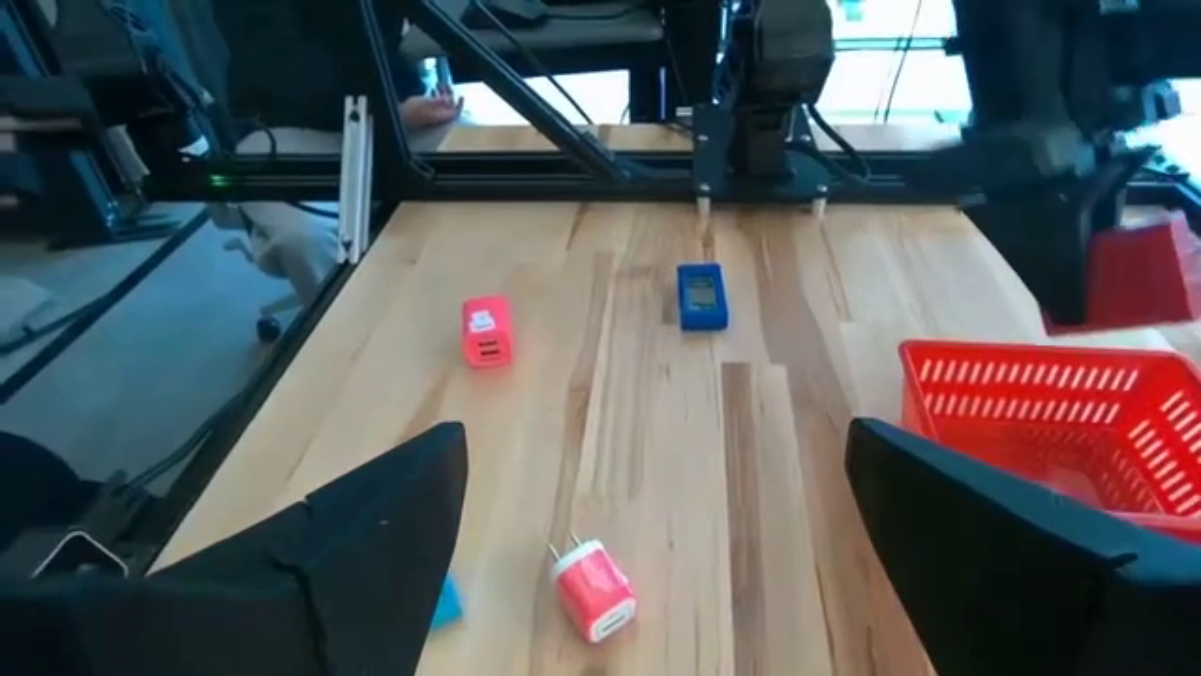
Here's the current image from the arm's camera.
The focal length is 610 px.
If things can only be pushed rightward in the camera's view, which of the red block at pixel column 1145, row 256 or the red-pink plug block at pixel column 485, row 310 should be pushed to widen the gap between them?
=> the red block
Which way do you tap the red block at pixel column 1145, row 256, right or left in this view, to close the gap between it and the red-pink plug block at pixel column 485, row 310?
=> left
If the red block at pixel column 1145, row 256 and the red-pink plug block at pixel column 485, row 310 swapped places, would the red block at pixel column 1145, row 256 end up farther from the camera than it is now?
=> yes
